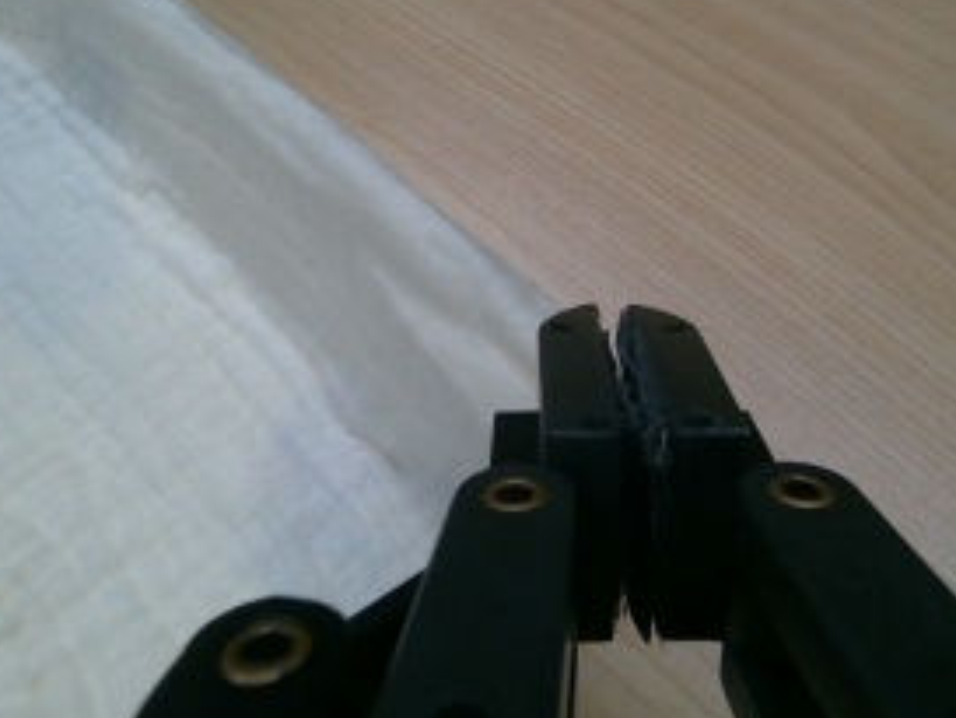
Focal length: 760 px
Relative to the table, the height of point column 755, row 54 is 0.000 m.
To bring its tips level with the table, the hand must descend 0.051 m.
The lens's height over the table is 0.148 m.
